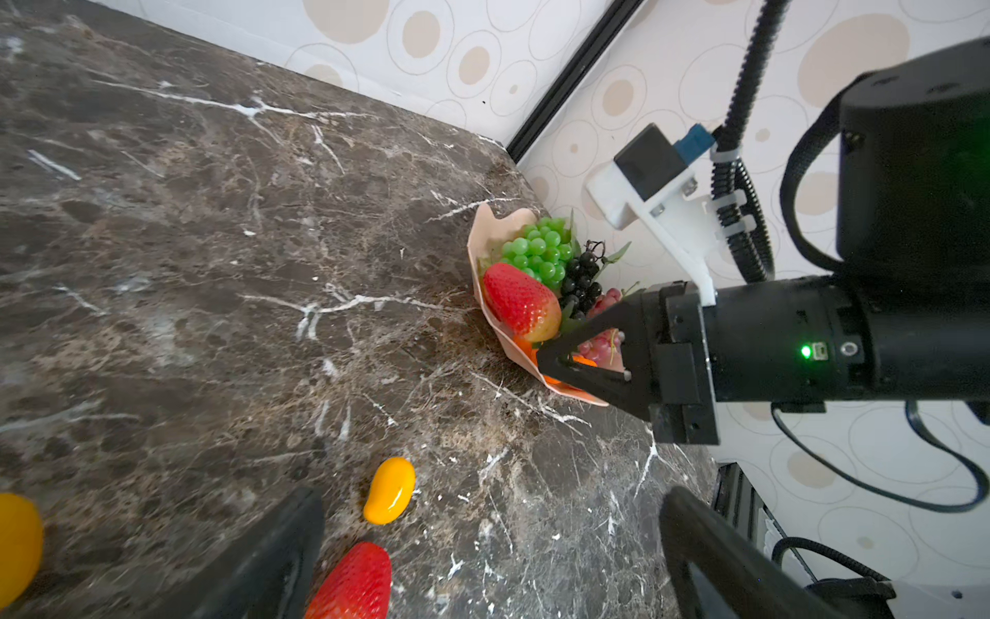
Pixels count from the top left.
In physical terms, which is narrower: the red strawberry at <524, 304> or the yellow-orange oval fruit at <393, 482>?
The yellow-orange oval fruit
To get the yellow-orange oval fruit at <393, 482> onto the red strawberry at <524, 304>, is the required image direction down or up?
Up
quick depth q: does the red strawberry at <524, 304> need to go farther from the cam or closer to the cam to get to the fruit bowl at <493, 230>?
Farther
